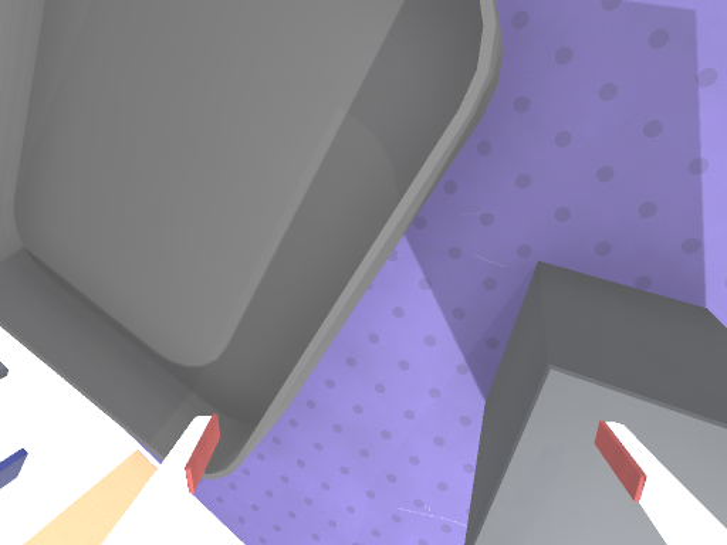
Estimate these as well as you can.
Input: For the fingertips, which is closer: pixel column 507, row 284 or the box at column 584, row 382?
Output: box
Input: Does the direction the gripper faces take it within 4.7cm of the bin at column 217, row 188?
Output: nope
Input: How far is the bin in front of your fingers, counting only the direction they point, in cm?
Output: 16.0
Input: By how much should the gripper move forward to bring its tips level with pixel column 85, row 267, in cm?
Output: 19.7
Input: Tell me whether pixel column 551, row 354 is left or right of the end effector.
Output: right
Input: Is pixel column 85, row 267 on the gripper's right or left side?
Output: left
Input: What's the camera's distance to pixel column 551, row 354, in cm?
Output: 11.7
